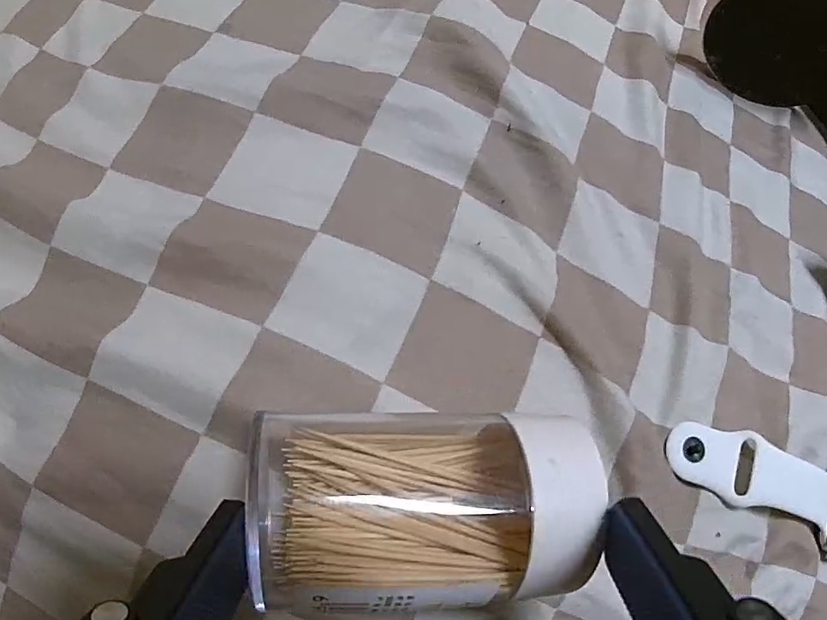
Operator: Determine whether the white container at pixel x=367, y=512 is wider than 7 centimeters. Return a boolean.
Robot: false
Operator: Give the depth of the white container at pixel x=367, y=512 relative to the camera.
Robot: 11.1 centimeters
